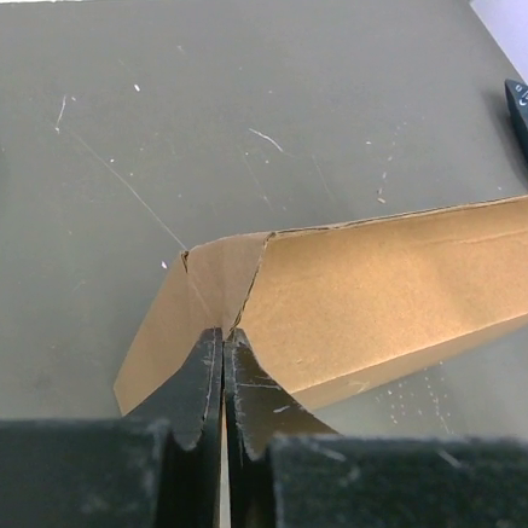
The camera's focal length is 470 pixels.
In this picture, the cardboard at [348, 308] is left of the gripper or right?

Right.

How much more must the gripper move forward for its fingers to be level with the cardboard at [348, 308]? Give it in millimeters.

Around 36 millimeters.

